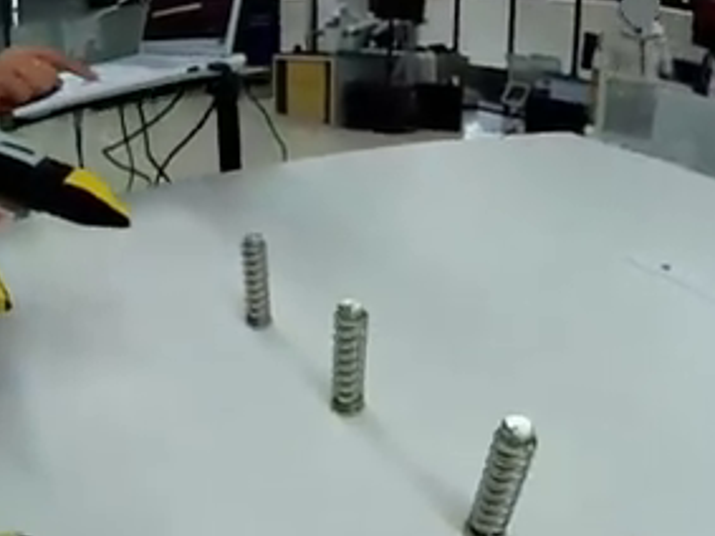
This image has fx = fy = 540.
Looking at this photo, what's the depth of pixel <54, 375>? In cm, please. 27.4
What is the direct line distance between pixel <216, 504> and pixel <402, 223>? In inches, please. 14.1
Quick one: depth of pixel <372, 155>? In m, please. 0.782
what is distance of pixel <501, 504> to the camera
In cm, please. 17.4
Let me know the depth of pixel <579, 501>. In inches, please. 8.0
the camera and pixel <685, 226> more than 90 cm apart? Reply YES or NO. NO
